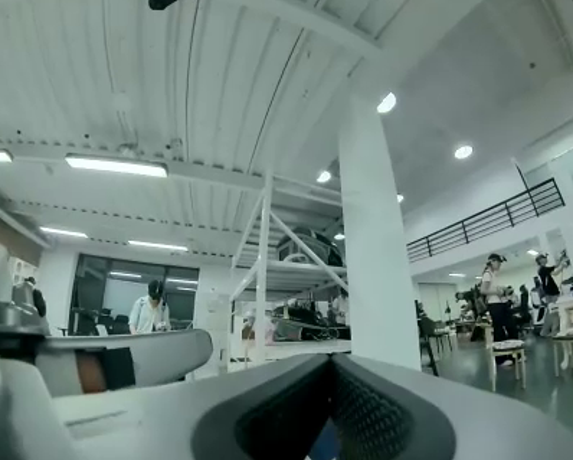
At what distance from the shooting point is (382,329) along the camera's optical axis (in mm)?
834

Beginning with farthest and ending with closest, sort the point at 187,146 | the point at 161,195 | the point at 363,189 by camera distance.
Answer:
the point at 161,195 → the point at 187,146 → the point at 363,189

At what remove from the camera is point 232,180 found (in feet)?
9.045

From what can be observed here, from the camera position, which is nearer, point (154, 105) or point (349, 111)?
point (349, 111)

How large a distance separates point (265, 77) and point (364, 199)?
4.468ft

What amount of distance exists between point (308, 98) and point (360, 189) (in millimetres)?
1176

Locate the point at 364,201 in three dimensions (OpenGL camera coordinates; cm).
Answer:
(41.3, 16.0, -110.6)

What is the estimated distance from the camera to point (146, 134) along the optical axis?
7.291ft

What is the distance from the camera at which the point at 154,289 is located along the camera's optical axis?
245.8 cm

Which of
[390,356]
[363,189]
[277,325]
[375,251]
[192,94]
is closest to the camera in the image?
[390,356]

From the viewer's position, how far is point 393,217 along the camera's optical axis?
1.050m

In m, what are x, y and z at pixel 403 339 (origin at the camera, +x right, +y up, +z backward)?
(0.506, -0.490, -0.797)

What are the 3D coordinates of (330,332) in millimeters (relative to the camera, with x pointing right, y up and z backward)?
(298, -743, -1450)

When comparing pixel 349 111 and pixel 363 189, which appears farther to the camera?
pixel 349 111

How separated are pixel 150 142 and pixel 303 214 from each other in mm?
2059

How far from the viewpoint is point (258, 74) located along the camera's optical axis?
162.1 centimetres

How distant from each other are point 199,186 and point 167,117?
1246mm

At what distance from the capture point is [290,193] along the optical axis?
50.86 inches

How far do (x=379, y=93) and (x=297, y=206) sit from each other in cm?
104.5

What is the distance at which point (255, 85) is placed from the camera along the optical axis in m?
1.728

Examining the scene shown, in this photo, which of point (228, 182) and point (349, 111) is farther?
point (228, 182)

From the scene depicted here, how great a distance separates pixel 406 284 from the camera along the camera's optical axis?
2.969 feet

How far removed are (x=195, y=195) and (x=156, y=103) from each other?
5.419ft
